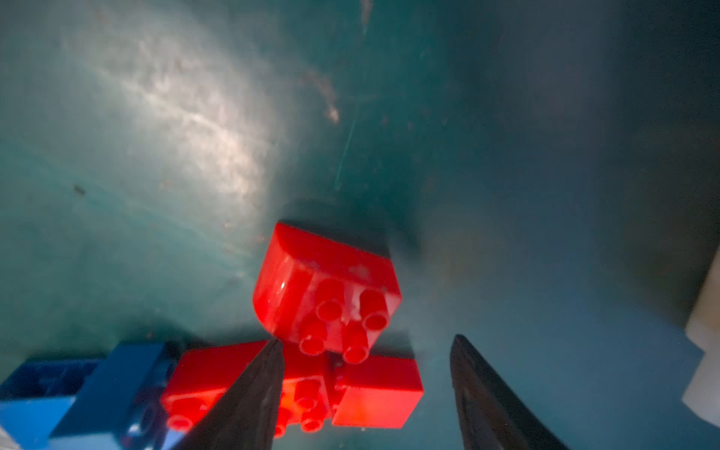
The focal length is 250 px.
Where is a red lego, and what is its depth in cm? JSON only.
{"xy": [326, 297], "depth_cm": 8.2}
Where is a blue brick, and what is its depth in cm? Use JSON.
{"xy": [116, 417], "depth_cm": 8.5}
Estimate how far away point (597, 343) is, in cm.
15.3
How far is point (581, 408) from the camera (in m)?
0.190
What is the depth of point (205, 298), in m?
0.103
